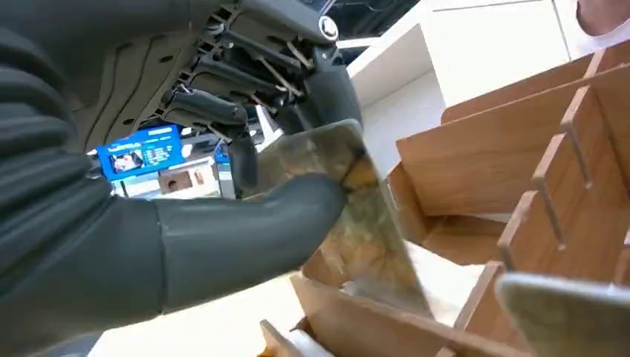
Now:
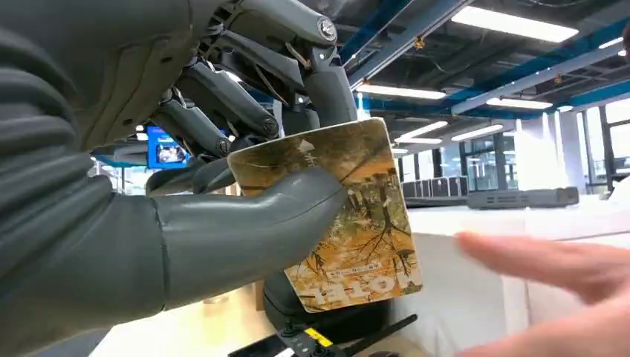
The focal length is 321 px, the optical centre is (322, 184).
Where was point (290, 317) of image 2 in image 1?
hidden
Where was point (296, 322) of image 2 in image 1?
hidden
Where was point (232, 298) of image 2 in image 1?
hidden
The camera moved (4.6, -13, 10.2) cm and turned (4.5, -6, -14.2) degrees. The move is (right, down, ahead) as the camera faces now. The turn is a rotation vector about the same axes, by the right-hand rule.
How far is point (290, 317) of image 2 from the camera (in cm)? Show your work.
Match in image 1: hidden, so can't triangulate
Depth: about 55.6 cm
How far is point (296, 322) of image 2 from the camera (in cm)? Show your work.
Match in image 1: hidden, so can't triangulate
Depth: about 54.1 cm
